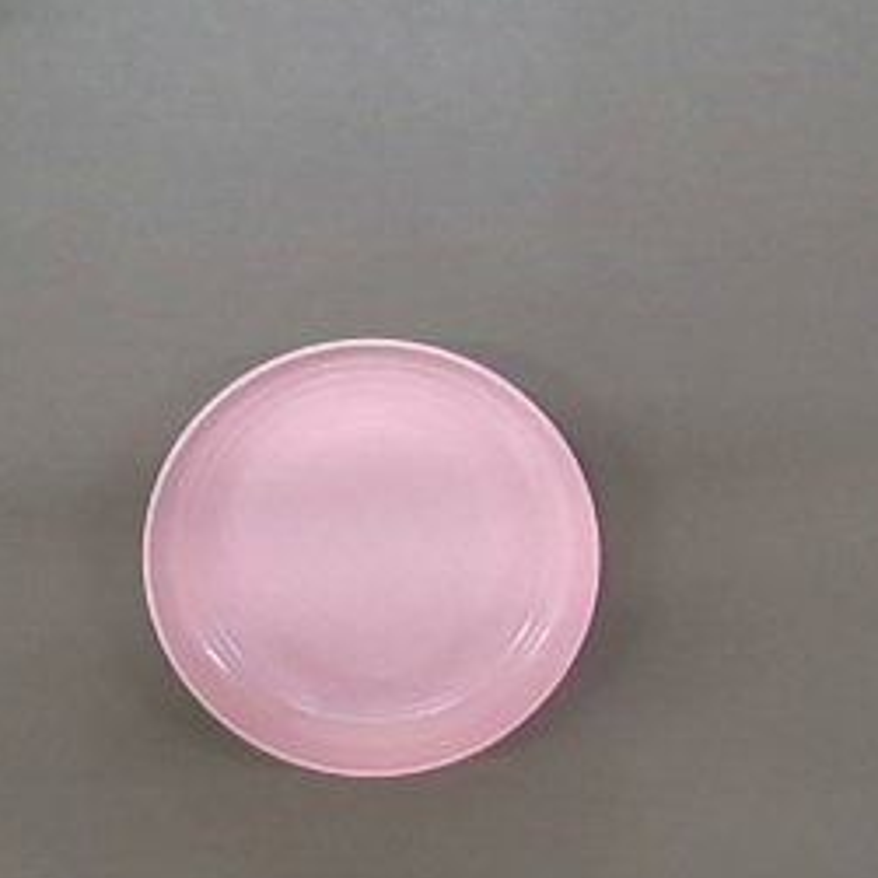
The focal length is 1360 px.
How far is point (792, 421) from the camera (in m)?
0.603
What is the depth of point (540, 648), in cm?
60.3
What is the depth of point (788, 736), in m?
0.634
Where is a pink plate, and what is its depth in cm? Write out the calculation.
Pixel: (369, 554)
Edge pixels: (214, 401), (528, 715)
Size in the image = √((528 - 214)² + (715 - 401)²) = 444 px
Physical size ≈ 19.6 cm
Distance from the camera = focal length · physical size / size in the image = 1360 · 19.6 / 444 = 60.0 cm
